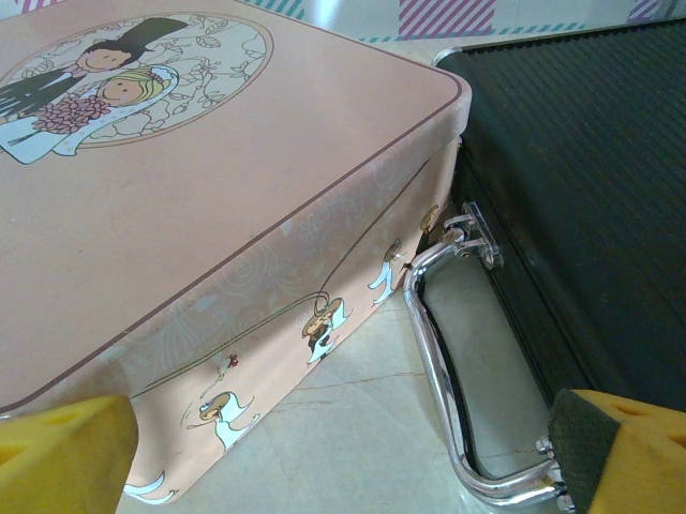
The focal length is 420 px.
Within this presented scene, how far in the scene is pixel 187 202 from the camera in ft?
0.398

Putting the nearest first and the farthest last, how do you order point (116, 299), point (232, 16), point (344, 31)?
point (116, 299) → point (232, 16) → point (344, 31)

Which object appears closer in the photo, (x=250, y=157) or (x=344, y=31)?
(x=250, y=157)

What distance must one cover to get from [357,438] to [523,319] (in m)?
0.076

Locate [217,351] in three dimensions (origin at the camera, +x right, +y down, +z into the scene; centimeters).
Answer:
(-3.4, 2.6, 11.7)

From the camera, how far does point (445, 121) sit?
0.146 m

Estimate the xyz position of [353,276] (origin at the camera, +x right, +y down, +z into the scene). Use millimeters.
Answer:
(6, 7, 157)

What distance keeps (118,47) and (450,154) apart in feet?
0.527

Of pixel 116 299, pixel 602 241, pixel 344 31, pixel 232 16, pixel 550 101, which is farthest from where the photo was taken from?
pixel 344 31

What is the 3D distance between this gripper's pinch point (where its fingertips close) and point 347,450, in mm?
73

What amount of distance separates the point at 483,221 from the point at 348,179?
77mm

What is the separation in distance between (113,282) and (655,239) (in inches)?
5.96

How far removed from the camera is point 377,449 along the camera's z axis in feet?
0.510

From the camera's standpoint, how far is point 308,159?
13.1cm

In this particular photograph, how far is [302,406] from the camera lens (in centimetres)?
16.8

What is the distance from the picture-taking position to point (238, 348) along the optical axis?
125mm

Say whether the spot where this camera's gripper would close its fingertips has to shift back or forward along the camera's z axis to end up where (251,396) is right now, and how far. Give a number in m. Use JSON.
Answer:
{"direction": "forward", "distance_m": 0.053}

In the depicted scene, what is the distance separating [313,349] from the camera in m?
0.164

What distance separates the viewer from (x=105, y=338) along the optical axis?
0.093 m

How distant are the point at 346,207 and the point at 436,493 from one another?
10.3 centimetres

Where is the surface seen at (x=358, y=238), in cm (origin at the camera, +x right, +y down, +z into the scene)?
(0.7, -0.7, 14.4)

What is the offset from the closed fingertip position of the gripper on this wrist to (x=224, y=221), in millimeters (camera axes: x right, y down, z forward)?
(-33, -45, 23)

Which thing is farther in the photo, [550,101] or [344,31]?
[344,31]

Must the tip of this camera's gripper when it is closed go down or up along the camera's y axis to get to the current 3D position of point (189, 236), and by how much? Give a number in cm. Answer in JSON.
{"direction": "up", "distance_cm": 4.1}

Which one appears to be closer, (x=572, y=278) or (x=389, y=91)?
(x=572, y=278)

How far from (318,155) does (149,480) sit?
0.111 m

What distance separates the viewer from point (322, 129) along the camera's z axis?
0.141 metres
